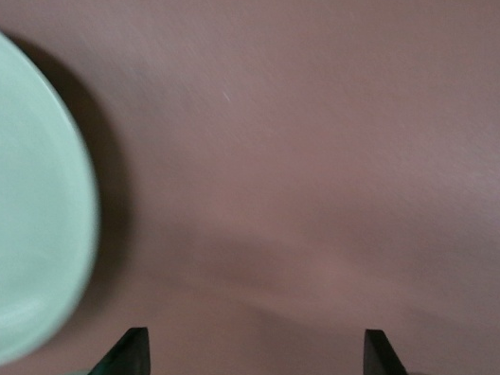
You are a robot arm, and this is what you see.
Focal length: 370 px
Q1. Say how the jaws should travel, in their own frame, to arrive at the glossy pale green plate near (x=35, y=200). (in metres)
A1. Move the gripper 0.13m to the left, 0.06m up and 0.05m forward.

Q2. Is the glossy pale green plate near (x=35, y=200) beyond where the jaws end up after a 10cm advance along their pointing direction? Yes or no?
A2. No.

